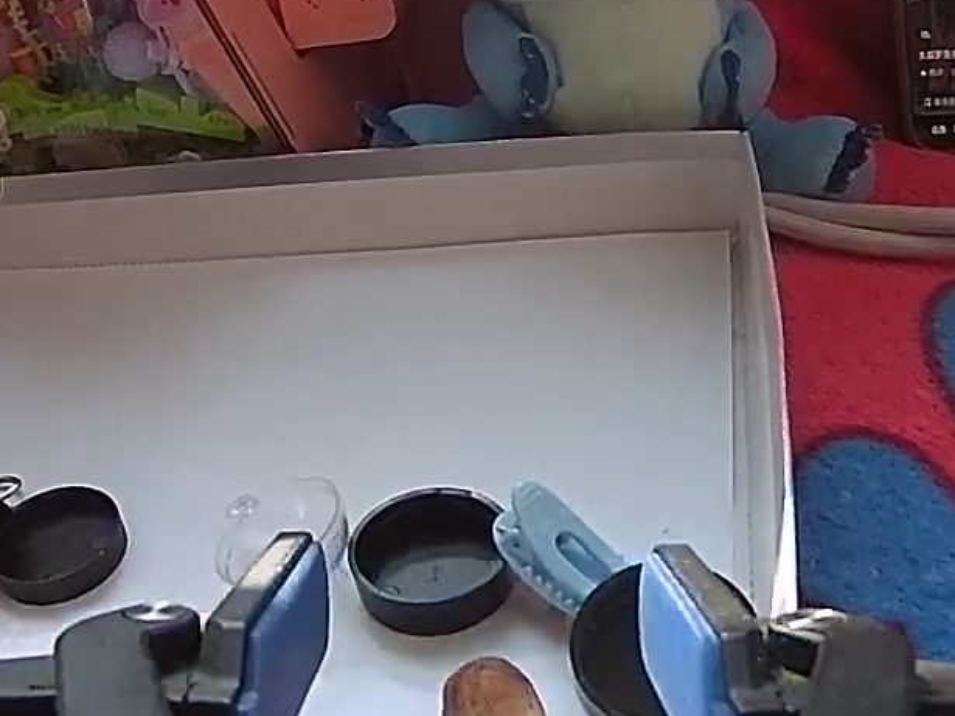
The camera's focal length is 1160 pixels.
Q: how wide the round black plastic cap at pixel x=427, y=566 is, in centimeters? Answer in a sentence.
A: The true width of the round black plastic cap at pixel x=427, y=566 is 3.0 centimeters.
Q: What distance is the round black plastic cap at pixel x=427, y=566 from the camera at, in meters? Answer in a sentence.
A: The distance between the lens and the round black plastic cap at pixel x=427, y=566 is 0.233 meters.
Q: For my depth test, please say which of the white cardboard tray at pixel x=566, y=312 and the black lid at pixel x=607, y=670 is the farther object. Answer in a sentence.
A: Of the white cardboard tray at pixel x=566, y=312 and the black lid at pixel x=607, y=670, the one with the larger depth is the white cardboard tray.
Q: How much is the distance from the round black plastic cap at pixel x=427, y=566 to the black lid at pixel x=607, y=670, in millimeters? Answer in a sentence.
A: Taking depth into account, the round black plastic cap at pixel x=427, y=566 and the black lid at pixel x=607, y=670 are 49 millimeters apart.
